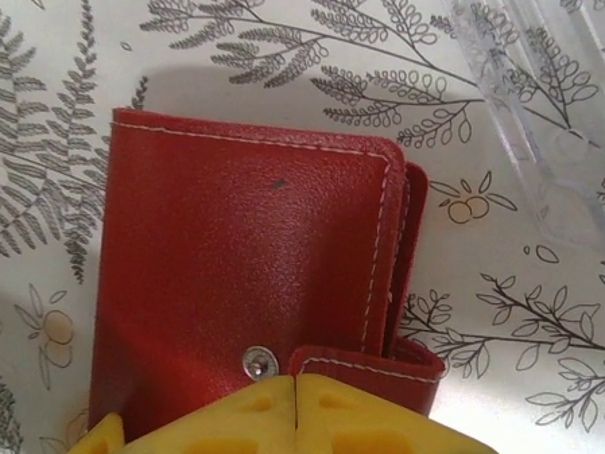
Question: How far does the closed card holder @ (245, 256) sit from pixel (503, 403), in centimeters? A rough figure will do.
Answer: Approx. 7 centimeters

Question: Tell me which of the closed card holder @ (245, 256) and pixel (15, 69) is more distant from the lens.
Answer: Pixel (15, 69)

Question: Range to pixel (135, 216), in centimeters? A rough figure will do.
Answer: Approx. 12 centimeters

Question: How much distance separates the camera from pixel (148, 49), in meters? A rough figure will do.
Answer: Approx. 0.13 meters

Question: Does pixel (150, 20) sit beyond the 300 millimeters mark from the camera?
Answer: No

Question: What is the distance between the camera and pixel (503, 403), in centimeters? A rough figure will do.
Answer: Approx. 12 centimeters

